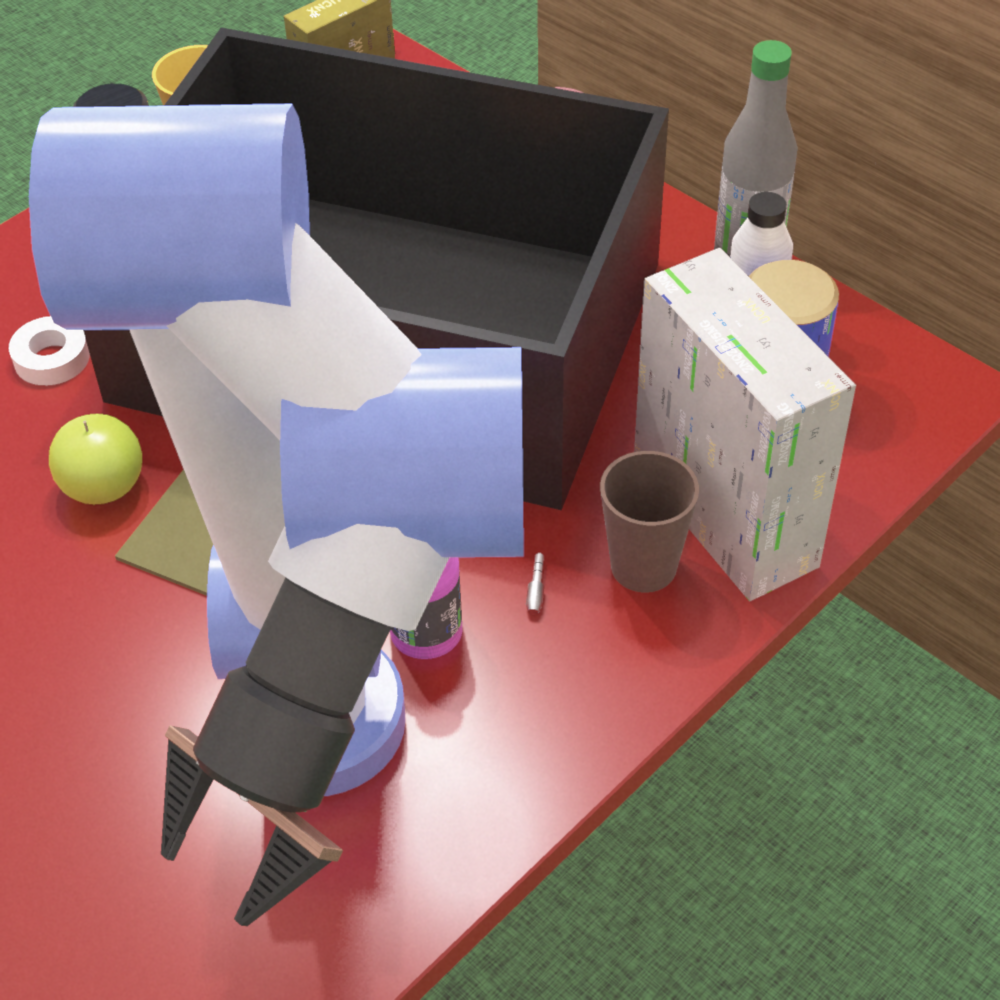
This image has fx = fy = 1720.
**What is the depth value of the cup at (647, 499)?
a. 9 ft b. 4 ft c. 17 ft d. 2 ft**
b

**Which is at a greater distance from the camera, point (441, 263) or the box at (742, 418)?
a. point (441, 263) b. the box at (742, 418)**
a

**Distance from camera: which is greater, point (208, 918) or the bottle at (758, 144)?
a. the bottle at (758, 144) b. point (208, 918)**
a

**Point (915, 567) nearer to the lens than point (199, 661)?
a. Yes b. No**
b

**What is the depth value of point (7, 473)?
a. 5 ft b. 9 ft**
a

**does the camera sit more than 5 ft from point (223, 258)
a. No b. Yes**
a

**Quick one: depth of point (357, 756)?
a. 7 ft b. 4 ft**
b

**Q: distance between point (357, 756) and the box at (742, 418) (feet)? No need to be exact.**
1 ft

